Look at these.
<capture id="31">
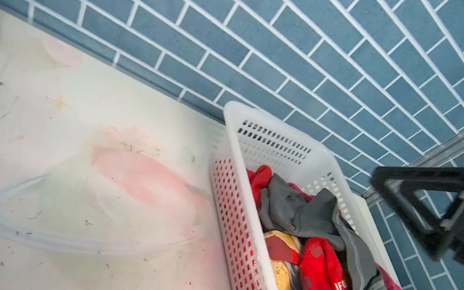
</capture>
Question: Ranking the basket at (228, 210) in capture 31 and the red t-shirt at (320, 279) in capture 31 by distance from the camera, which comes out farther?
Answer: basket

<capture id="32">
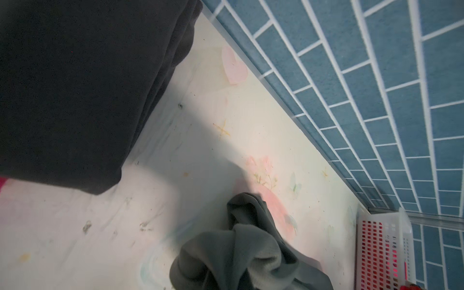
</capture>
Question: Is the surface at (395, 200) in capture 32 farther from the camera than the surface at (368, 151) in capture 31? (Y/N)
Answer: N

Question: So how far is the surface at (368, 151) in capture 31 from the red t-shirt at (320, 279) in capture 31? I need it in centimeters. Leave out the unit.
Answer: 51.3

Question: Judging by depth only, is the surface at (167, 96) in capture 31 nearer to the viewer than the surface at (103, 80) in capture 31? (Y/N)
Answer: N

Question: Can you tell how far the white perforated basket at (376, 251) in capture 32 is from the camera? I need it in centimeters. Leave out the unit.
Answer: 46.5

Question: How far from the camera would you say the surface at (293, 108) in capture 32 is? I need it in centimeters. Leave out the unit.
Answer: 35.3

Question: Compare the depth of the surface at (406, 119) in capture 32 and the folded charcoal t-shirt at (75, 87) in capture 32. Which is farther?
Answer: surface at (406, 119) in capture 32

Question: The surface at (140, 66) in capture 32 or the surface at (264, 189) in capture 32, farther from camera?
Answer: surface at (264, 189) in capture 32

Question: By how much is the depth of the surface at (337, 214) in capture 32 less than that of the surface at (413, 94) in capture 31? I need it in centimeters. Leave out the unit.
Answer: 18.3

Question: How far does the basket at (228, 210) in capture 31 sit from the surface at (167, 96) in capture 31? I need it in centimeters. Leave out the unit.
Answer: 24.0

